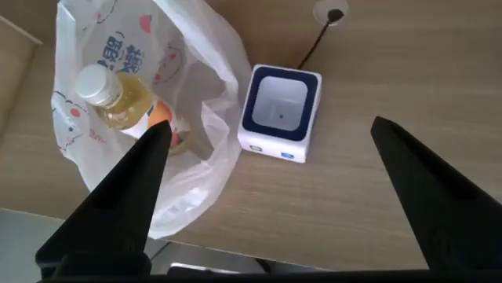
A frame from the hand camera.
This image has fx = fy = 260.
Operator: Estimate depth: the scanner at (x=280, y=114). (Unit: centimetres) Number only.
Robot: 32.5
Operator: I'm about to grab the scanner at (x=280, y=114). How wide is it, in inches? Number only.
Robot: 3.6
